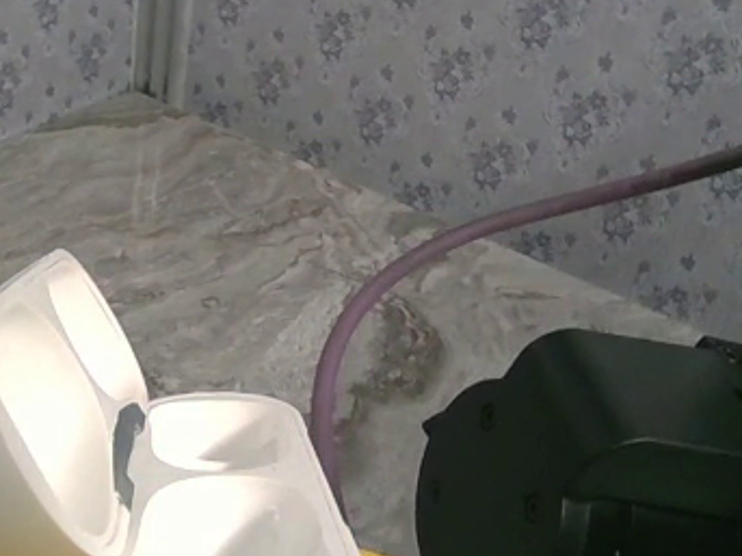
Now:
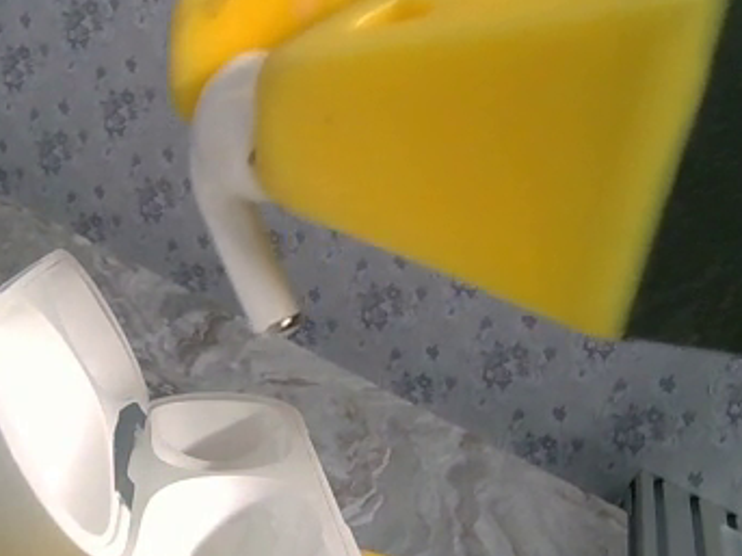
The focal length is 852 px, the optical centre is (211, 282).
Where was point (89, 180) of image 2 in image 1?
[308, 107]
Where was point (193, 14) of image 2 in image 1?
moved
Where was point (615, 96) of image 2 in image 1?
out of view
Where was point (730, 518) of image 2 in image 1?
out of view
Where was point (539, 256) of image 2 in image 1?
moved
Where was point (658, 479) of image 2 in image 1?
out of view
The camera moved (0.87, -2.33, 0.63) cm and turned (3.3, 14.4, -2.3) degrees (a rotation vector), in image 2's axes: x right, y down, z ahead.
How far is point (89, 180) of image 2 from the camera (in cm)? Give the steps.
Same point in image 1: (308, 107)
Lens distortion: small
Without the rotation = (308, 107) rotated by (-3.3, -14.4, 2.3) degrees = (99, 157)
Disparity in y = 157 − 180 = -23 px
Pixels from centre = 157 − 282 = -125 px
Depth = (focal length × move down − pixels from centre × move ahead) / disparity = (852 × (-2.33) − (-125) × 0.63) / (-23) = (-1985.16 − (-78.75)) / (-23) = -1906.41 / (-23) = 82.9 cm
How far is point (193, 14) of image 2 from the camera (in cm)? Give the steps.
Same point in image 1: it moved, so can't triangulate
Depth ≈ 9.5 cm
